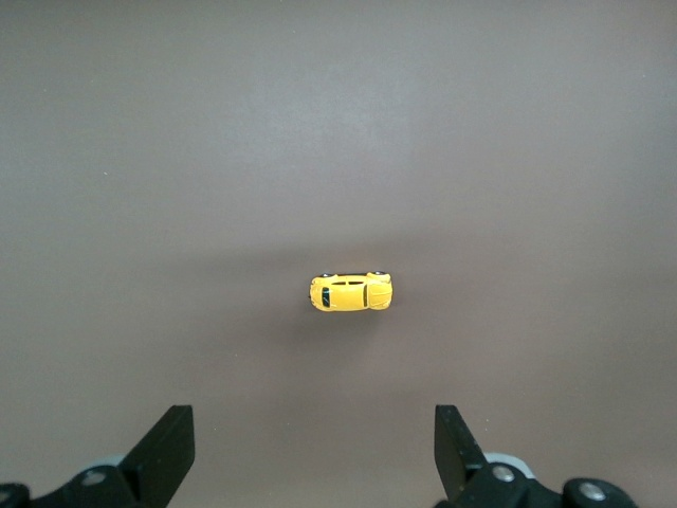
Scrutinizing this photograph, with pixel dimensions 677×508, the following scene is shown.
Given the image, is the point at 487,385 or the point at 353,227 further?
the point at 487,385

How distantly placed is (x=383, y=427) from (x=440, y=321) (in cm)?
17.5

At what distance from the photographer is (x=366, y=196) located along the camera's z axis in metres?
0.525

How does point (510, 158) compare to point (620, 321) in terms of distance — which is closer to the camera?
point (510, 158)

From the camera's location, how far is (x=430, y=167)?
521 mm

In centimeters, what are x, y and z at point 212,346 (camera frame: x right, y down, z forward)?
(-17.5, 11.9, 55.3)

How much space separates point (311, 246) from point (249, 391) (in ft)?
0.726

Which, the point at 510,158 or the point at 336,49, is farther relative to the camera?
the point at 510,158

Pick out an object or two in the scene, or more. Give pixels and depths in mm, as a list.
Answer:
- yellow beetle car (350, 292): 511 mm

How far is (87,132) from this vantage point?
0.495 meters

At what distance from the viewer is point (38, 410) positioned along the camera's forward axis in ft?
1.836

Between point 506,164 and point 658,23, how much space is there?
243mm

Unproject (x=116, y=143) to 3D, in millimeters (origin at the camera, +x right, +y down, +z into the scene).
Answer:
(-276, -141, 499)

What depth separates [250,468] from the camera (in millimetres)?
590

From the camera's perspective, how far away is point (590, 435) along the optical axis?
60.3 cm

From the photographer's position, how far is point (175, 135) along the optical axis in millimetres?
500

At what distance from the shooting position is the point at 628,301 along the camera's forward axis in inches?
22.28

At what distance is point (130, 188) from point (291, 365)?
1.015 feet
